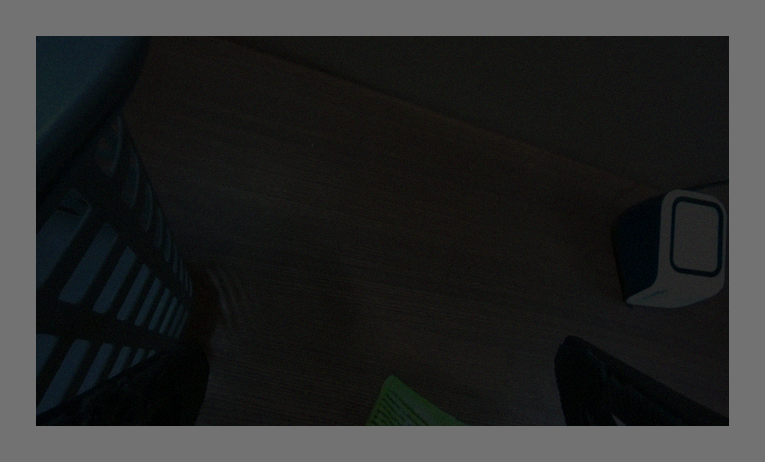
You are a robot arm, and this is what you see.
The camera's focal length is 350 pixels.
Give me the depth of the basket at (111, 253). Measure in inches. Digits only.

5.3

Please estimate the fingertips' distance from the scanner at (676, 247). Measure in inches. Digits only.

16.5

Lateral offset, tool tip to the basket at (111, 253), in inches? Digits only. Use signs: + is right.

-4.1

